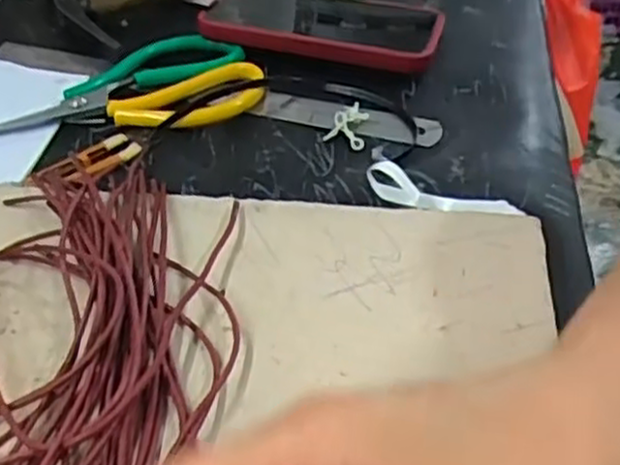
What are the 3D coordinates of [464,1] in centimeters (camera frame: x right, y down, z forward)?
(12.0, -18.0, 59.9)

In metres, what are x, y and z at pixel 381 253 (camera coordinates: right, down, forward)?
(0.034, 0.010, 0.368)

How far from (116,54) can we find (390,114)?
19.6 cm

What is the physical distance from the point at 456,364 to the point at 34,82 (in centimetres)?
35.9

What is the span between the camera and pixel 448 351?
32.6 cm

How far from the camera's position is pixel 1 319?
338mm

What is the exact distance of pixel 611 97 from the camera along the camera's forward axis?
1.921m

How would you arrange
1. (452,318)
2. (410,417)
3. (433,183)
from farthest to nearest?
(433,183) > (452,318) > (410,417)

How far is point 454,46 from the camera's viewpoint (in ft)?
1.797

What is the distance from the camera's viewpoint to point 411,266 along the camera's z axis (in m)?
0.362

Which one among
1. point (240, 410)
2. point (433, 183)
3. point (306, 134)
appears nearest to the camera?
point (240, 410)

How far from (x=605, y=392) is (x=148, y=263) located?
22.7 centimetres

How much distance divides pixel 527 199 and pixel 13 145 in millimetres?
313

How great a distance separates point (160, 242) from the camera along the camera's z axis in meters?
0.369

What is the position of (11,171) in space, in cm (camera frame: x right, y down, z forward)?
(-18.2, -3.7, 45.5)

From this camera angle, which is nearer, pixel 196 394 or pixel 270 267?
pixel 196 394

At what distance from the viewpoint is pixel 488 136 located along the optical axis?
474mm

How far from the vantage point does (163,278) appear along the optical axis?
35.6 cm

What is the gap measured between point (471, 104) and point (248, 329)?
25.0cm

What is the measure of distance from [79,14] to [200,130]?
0.149 meters

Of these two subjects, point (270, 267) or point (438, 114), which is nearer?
point (270, 267)

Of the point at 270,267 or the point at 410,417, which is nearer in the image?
the point at 410,417

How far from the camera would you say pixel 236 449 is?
168 millimetres
